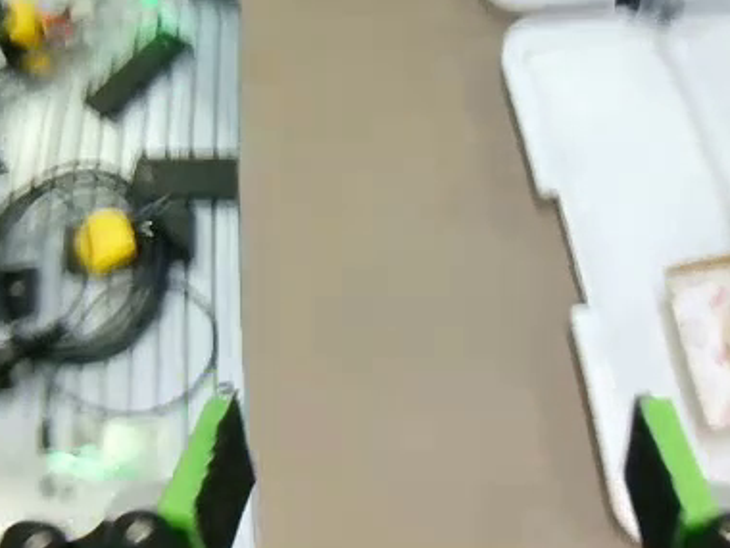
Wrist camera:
**Question:** What's the camera's distance to pixel x=175, y=337? (Unit: cm) Tell me briefly.
**Answer:** Its depth is about 68.8 centimeters.

**Question:** How far back from the lens is pixel x=145, y=116? (Unit: cm) Tell me briefly.
**Answer:** The depth is 80.7 centimeters.

**Question:** Distance from camera to pixel x=183, y=141 minus distance to pixel x=521, y=108: what is it? (Unit: cm) Tell me briefly.
**Answer:** Pixel x=183, y=141 is 22.9 centimeters farther back.

